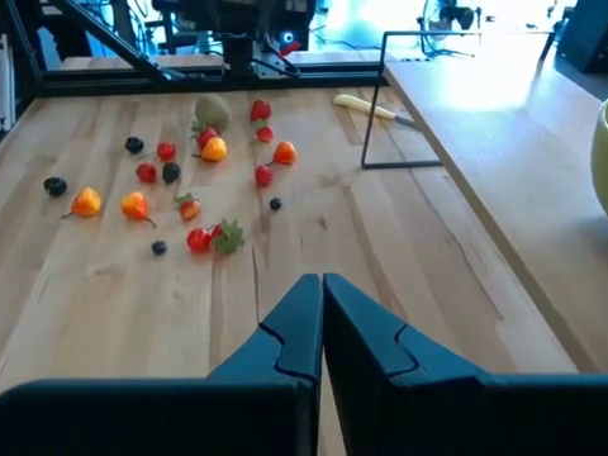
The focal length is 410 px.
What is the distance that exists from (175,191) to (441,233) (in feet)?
1.070

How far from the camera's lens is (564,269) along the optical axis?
24.6 centimetres

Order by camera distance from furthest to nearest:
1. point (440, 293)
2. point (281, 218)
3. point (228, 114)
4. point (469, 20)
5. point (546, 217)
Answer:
point (469, 20)
point (228, 114)
point (281, 218)
point (440, 293)
point (546, 217)

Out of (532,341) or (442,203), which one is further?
(442,203)

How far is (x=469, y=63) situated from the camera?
0.482 meters

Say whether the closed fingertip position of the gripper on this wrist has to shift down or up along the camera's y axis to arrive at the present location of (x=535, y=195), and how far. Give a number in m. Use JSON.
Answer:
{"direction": "up", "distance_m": 0.042}

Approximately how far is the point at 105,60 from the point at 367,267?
2.283ft

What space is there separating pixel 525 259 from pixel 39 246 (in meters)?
0.459

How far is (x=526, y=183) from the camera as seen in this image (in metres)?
0.311

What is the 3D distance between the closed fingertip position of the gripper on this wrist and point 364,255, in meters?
0.344

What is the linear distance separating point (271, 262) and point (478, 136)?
0.230 meters

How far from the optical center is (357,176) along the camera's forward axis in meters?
0.556

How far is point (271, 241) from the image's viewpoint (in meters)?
0.458

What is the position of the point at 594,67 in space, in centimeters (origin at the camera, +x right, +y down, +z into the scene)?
(211.0, -116.5, 305.2)

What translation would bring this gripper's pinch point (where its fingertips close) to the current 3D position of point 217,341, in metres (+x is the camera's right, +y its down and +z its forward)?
(-0.083, 0.082, 0.252)

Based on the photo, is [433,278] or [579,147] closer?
[579,147]

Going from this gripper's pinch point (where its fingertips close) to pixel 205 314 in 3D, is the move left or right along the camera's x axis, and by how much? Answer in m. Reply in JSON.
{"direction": "left", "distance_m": 0.098}

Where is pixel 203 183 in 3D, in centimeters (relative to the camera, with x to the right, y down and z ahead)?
(-13.1, -5.8, 53.0)

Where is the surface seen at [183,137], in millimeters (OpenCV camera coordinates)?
(-183, -136, 613)

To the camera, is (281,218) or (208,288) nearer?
(208,288)

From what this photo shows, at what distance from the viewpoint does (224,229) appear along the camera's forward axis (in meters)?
0.426

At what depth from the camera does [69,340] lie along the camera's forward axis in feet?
1.162

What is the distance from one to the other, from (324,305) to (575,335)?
0.605ft

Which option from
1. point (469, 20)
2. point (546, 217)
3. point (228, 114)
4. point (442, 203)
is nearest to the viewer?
point (546, 217)

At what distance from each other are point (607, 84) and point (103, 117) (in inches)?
136.11

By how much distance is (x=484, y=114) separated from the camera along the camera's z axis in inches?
15.37

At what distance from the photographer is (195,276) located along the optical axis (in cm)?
41.4
